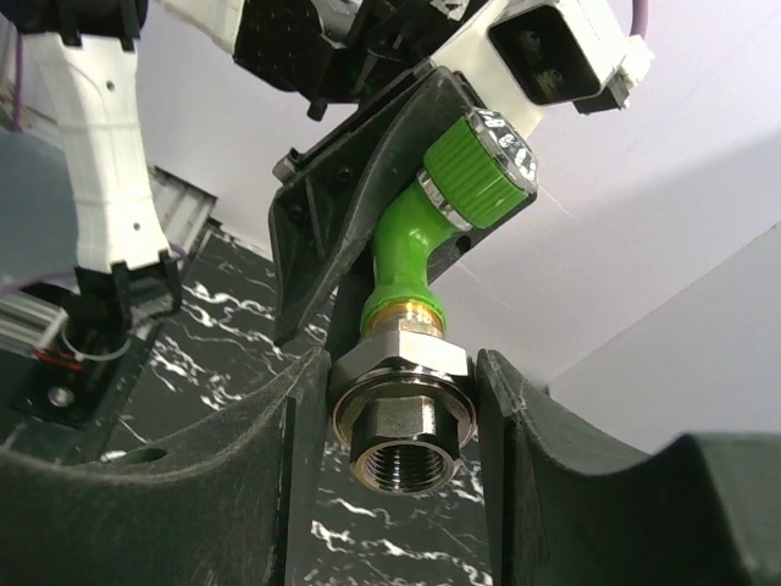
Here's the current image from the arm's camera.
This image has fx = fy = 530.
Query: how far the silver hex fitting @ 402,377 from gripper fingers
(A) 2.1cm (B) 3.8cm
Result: A
